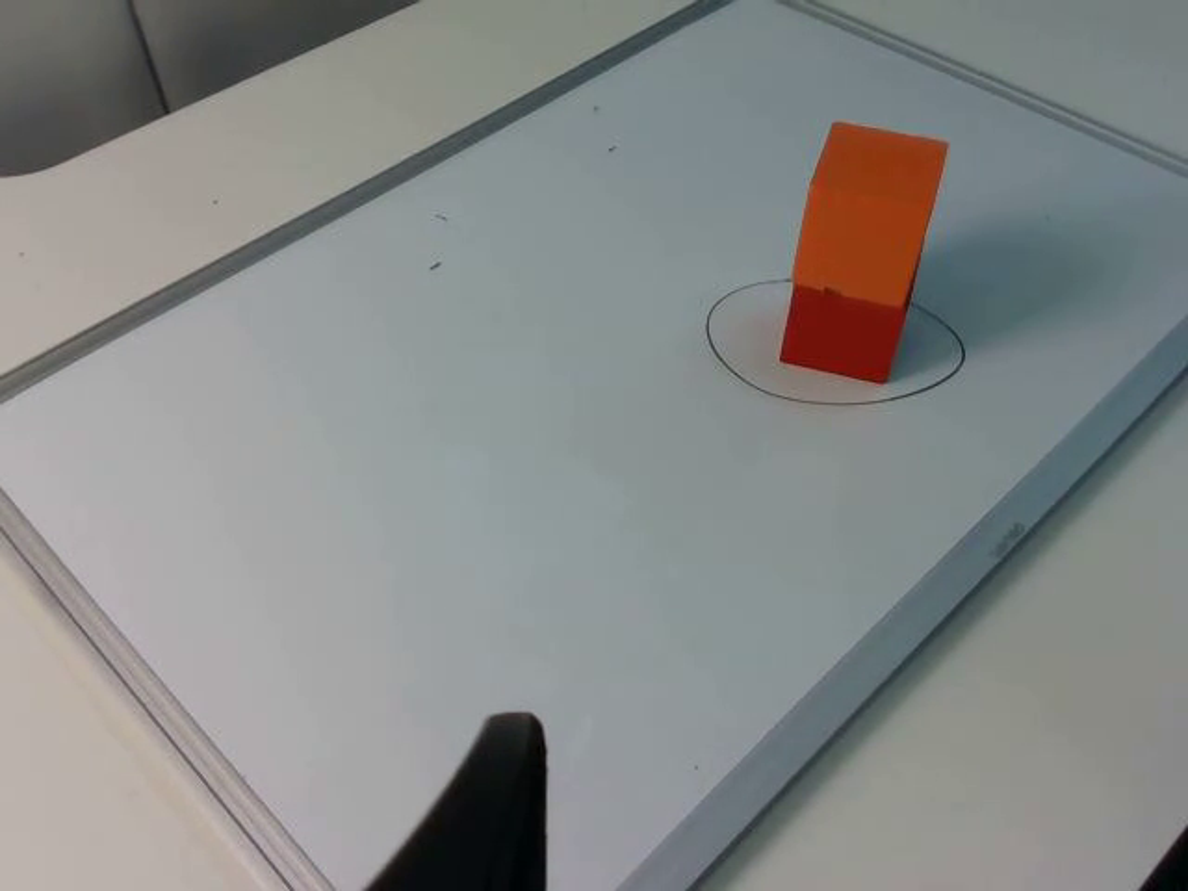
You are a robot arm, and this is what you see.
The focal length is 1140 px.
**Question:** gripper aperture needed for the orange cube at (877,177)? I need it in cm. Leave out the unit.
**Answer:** 4.9

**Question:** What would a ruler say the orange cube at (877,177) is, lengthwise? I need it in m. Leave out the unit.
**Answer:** 0.108

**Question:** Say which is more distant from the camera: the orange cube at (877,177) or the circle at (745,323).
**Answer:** circle

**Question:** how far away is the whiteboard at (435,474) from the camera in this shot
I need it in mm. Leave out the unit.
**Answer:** 504

